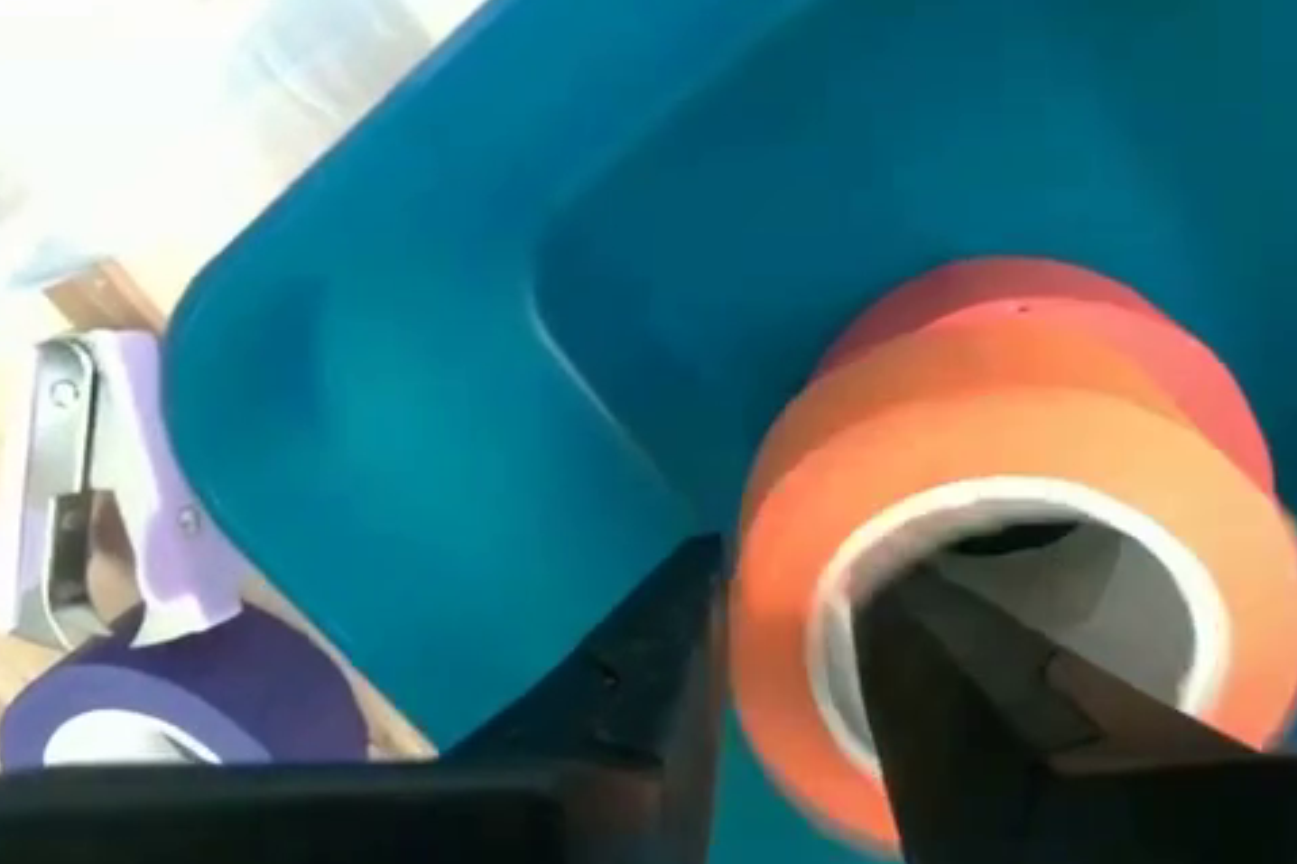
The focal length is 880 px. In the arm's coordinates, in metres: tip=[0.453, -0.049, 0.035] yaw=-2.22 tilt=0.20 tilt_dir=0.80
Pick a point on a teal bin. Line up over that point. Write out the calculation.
Teal bin: pixel (456, 283)
Going straight down, the gripper lands at: (801, 564)
Error right in the image: about -0.052 m
Error up in the image: about 0.031 m
Image right, in the arm's axes = (cos(yaw), sin(yaw)) = (cos(-2.22), sin(-2.22)) = (-0.605, -0.797)
Image up, in the arm's axes = (-sin(yaw), cos(yaw)) = (0.797, -0.605)
Move = error right * image right + error up * image up = -0.052 * (-0.605, -0.797) + 0.031 * (0.797, -0.605) = (0.056, 0.023) m
Target = tip + move = (0.453, -0.049) + (0.056, 0.023) = (0.509, -0.026) m
Distance to move = sqrt(0.056^2 + 0.023^2) = 0.061 m
Lined up before moving (within 0.02 m)? 0.061 >= 0.02, so no
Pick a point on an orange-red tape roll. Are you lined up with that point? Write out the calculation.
Orange-red tape roll: pixel (1022, 515)
Going straight down, the gripper lands at: (801, 564)
Error right in the image: about 0.023 m
Error up in the image: about 0.016 m
Image right, in the arm's axes = (cos(yaw), sin(yaw)) = (cos(-2.22), sin(-2.22)) = (-0.605, -0.797)
Image up, in the arm's axes = (-sin(yaw), cos(yaw)) = (0.797, -0.605)
Move = error right * image right + error up * image up = 0.023 * (-0.605, -0.797) + 0.016 * (0.797, -0.605) = (-0.001, -0.028) m
Target = tip + move = (0.453, -0.049) + (-0.001, -0.028) = (0.452, -0.077) m
Distance to move = sqrt((-0.001)^2 + (-0.028)^2) = 0.028 m
Lined up (within 0.02 m)? 0.028 >= 0.02, so no
